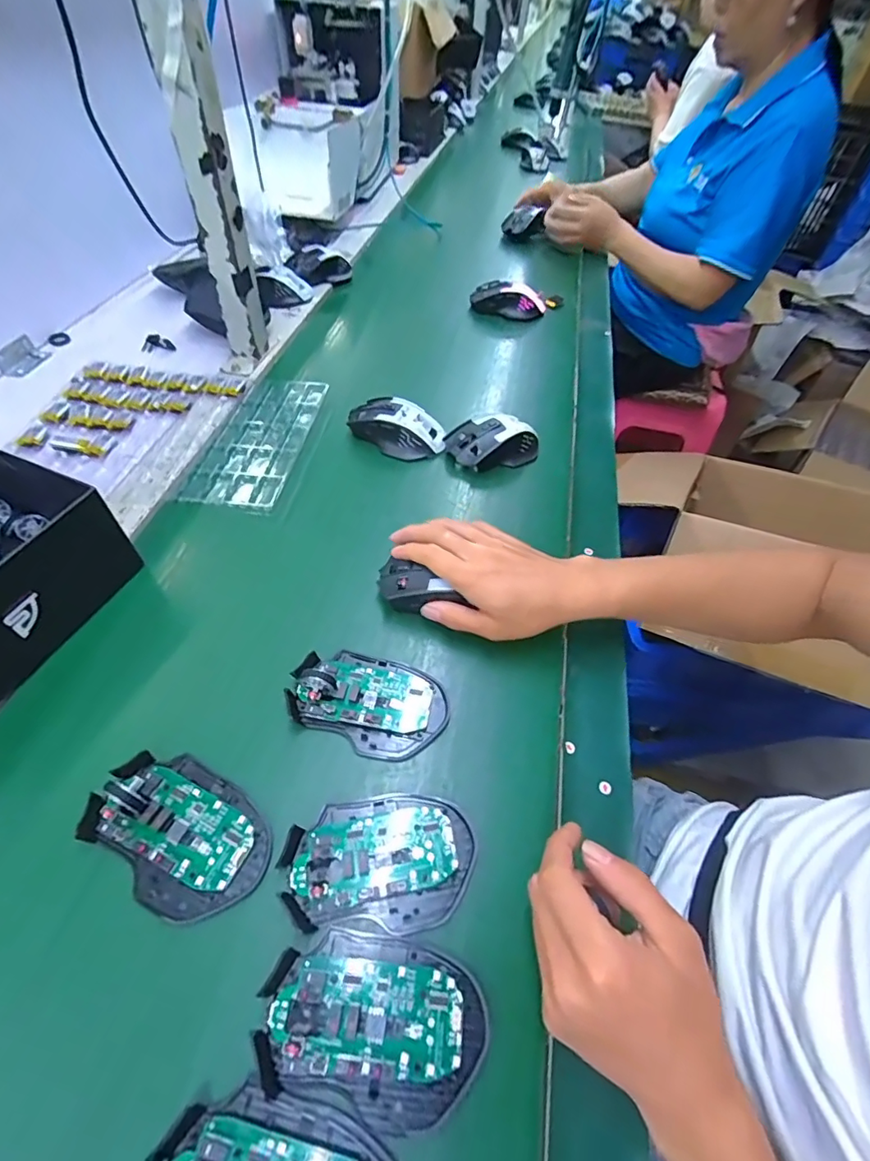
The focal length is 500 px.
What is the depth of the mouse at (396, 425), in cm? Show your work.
Opposite edges: (359, 405), (439, 453)
True size: about 10.6 cm
Size in the image = sqrt((439 - 359)^2 + (453 - 405)^2) = 93 px
Distance = focal length * true size / size in the image = 500 * 10.6 / 93 = 57.0 cm
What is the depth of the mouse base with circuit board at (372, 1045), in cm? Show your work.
Opposite edges: (264, 1032), (487, 1032)
True size: about 11.6 cm
Size in the image = 487 - 264 = 223 px
Distance = focal length * true size / size in the image = 500 * 11.6 / 223 = 26.0 cm
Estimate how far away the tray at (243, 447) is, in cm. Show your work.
Opposite edges: (178, 501), (328, 385)
True size: about 20.9 cm
Size in the image = sqrt((328 - 178)^2 + (501 - 385)^2) = 190 px
Distance = focal length * true size / size in the image = 500 * 20.9 / 190 = 55.0 cm
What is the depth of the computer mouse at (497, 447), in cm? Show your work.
Opposite edges: (443, 450), (537, 436)
True size: about 10.6 cm
Size in the image = sqrt((537 - 443)^2 + (450 - 436)^2) = 95 px
Distance = focal length * true size / size in the image = 500 * 10.6 / 95 = 55.8 cm
